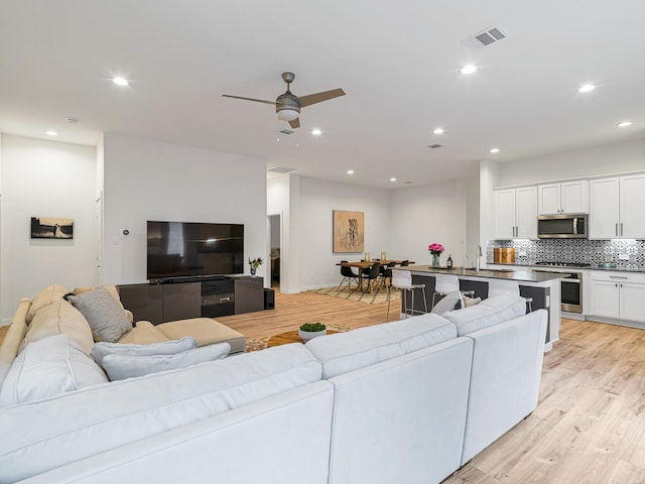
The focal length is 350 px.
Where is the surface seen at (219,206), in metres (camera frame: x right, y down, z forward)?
(-1.87, -0.65, 6.35)

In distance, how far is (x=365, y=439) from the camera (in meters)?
1.42

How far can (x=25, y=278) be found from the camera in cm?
552

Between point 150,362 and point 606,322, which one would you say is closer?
point 150,362

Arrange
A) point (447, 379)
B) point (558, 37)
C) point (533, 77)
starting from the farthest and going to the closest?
point (533, 77), point (558, 37), point (447, 379)

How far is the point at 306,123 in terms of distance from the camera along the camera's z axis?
4.84 m

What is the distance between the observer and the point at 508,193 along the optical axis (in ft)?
22.3

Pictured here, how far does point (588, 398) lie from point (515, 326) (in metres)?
1.49

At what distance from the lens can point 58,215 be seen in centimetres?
577

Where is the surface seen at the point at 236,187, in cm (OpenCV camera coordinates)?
(-161, -103, 656)

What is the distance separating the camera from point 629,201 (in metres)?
5.45

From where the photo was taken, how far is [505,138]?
18.1ft

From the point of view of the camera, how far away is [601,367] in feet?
12.1

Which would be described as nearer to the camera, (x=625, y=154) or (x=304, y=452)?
(x=304, y=452)

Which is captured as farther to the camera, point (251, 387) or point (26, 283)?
point (26, 283)

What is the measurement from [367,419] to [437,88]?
3.44m

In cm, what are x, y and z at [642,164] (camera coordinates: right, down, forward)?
(505, -122, 554)

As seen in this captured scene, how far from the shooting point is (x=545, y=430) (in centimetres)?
248

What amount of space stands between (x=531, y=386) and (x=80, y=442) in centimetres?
274

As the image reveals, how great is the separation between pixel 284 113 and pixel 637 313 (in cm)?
582

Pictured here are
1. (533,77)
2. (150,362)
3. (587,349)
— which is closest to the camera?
(150,362)

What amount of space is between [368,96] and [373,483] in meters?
3.62

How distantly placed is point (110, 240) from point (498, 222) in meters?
6.91
